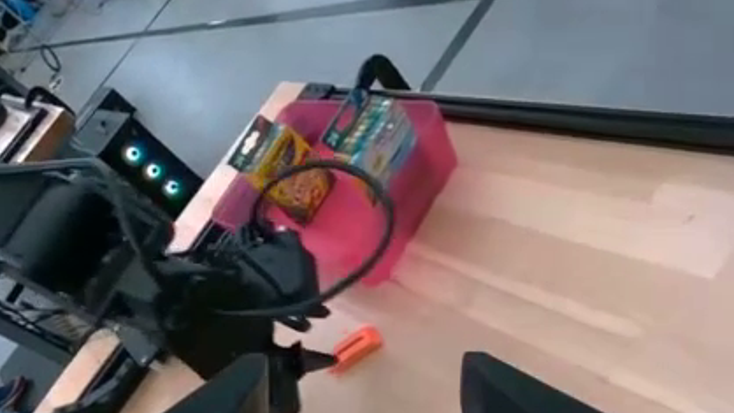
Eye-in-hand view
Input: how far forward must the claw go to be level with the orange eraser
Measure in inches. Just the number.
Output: 15
